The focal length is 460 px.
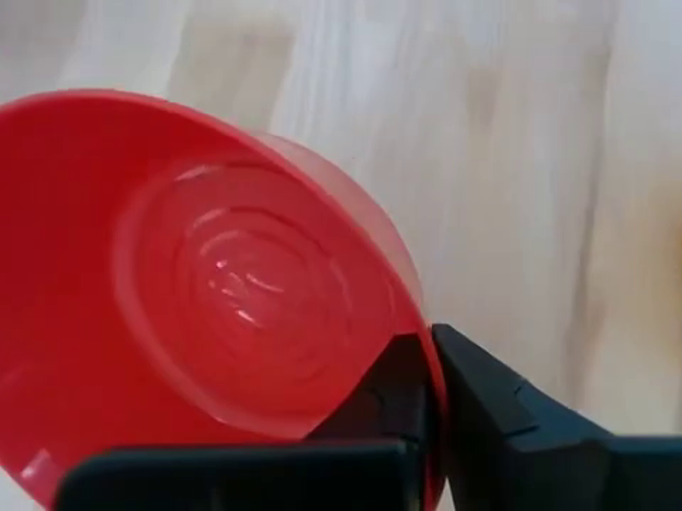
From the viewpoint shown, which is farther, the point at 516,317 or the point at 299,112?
the point at 299,112

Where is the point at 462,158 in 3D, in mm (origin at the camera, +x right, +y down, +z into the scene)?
(51, -41, 190)

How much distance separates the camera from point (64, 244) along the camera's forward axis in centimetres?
12.2

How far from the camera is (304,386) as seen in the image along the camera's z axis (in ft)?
0.44

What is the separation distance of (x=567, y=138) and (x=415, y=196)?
70 millimetres

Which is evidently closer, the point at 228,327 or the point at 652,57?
the point at 228,327

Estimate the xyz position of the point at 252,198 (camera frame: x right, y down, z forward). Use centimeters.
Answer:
(-2.3, -1.5, 12.1)

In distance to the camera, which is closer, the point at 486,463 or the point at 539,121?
the point at 486,463

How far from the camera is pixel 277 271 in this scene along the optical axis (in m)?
0.13

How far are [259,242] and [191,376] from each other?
0.05 m

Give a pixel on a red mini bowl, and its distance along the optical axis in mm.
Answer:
(164,284), 134 mm

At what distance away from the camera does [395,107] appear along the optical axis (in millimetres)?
196

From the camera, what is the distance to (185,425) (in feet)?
0.45

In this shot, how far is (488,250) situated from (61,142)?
14.5 cm

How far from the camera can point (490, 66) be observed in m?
0.20

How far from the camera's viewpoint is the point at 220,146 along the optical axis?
0.12m

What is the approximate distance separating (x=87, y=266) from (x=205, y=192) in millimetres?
38

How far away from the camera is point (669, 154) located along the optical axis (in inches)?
7.25
